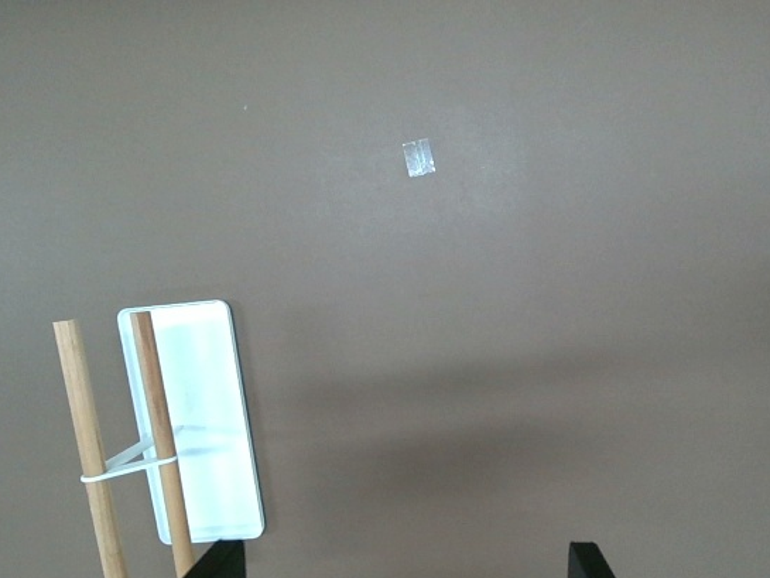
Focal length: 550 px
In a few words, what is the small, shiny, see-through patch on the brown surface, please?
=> A piece of clear tape or plastic
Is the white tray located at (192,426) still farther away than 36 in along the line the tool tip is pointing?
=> no
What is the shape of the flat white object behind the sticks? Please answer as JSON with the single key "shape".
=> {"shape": "rectangle with rounded corners"}
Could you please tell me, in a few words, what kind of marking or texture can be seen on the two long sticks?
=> Natural wood grain
